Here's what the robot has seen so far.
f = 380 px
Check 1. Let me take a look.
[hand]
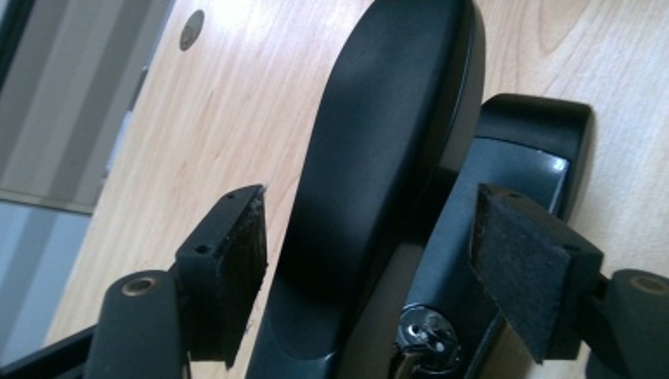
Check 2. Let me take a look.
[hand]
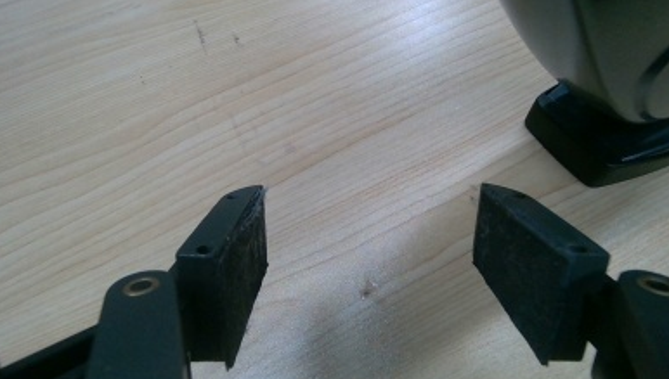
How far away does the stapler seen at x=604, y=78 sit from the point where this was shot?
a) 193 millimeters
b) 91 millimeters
b) 91 millimeters
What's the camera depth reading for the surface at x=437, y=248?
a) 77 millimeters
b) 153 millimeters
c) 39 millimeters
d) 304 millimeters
b) 153 millimeters
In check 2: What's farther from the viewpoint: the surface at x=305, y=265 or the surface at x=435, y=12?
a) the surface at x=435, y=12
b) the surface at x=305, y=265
a) the surface at x=435, y=12
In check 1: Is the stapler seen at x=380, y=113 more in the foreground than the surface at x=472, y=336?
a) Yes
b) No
a) Yes
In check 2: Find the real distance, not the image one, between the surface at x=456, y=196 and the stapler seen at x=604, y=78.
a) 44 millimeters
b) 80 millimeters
b) 80 millimeters
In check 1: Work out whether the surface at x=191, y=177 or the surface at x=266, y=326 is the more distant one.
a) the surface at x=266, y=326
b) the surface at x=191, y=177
b) the surface at x=191, y=177
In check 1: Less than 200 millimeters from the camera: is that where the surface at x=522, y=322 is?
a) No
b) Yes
b) Yes
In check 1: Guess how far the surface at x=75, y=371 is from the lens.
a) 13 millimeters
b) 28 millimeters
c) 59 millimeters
c) 59 millimeters
